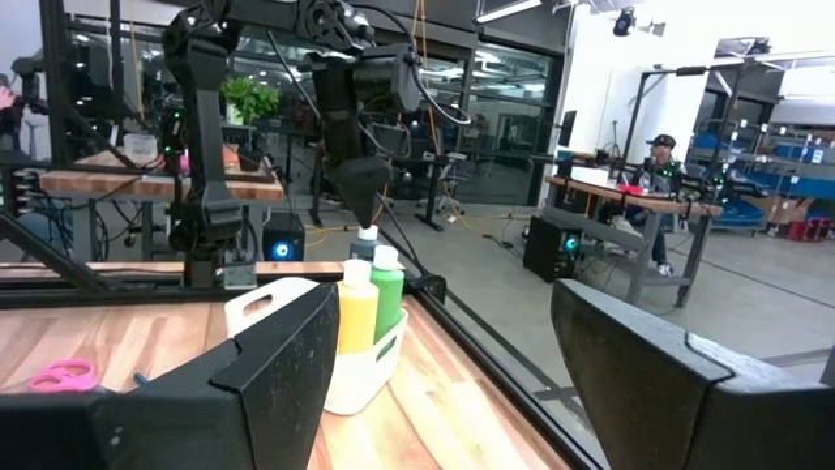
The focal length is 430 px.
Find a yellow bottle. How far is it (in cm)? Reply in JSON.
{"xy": [358, 291], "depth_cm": 43.5}
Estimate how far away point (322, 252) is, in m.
3.447
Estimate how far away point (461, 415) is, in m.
0.490
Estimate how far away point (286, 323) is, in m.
0.080
